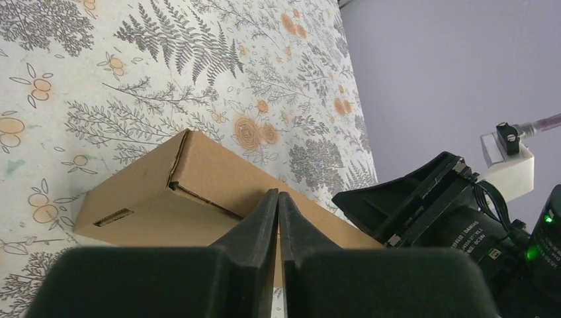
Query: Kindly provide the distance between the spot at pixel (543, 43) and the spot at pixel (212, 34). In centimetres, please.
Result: 58.5 centimetres.
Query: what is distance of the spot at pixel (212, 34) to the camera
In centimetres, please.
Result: 34.8 centimetres.
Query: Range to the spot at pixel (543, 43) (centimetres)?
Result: 51.1 centimetres.
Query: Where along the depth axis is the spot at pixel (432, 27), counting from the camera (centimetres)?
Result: 63.4 centimetres.
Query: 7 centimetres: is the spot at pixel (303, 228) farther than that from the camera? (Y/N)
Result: Y.
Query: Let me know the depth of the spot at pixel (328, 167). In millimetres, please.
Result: 472 millimetres.
